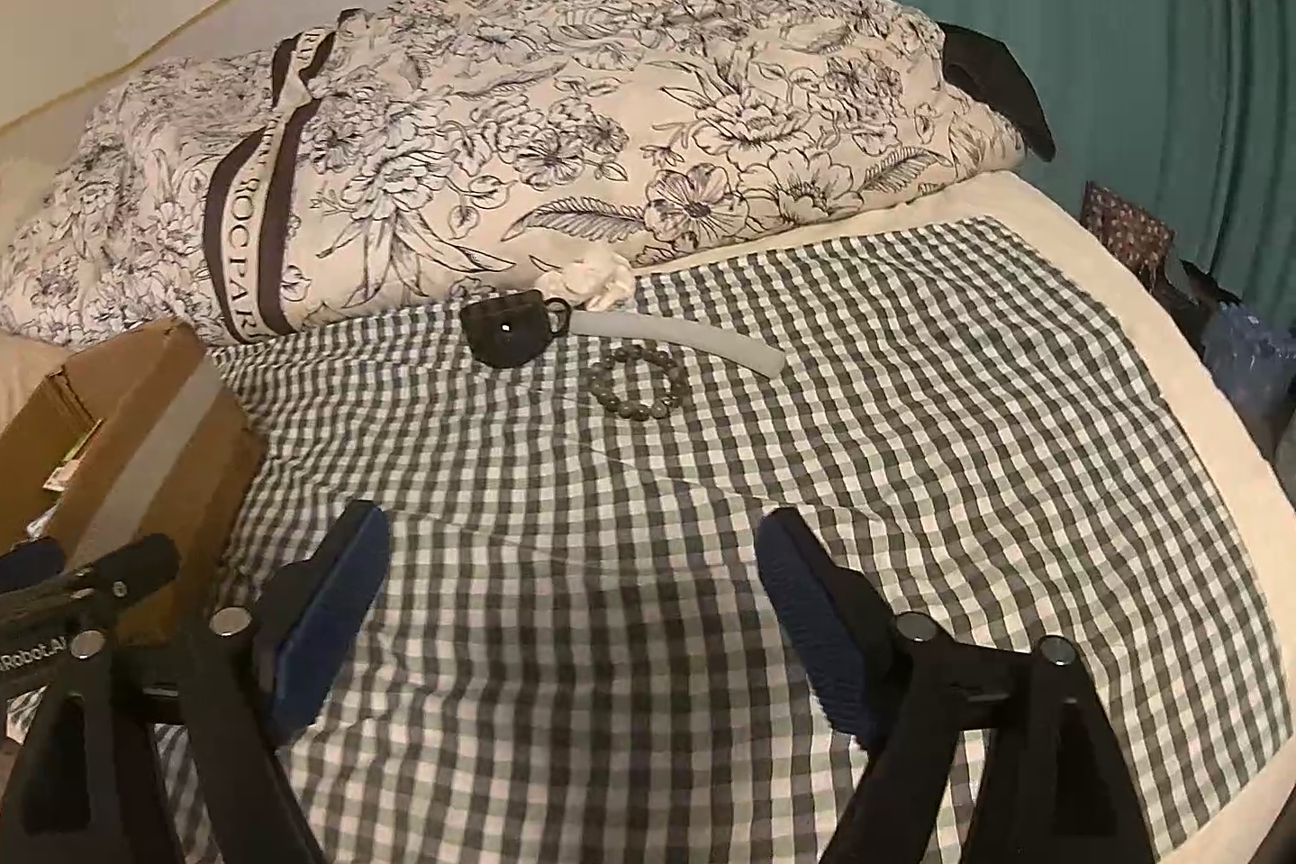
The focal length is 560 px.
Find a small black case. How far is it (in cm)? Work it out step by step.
Location: (509, 328)
Edges: (466, 342), (571, 314)
Size in pixels = √((571 − 466)² + (342 − 314)²) = 109 px
Real size ≈ 9.6 cm
Distance = focal length × real size ÷ size in pixels = 560 × 9.6 ÷ 109 = 49.3 cm
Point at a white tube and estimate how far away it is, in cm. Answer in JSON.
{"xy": [686, 335], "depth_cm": 42.7}
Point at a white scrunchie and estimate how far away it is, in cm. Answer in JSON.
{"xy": [590, 285], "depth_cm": 47.7}
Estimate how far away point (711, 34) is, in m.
0.589
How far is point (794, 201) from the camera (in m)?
0.507
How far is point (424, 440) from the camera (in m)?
0.409
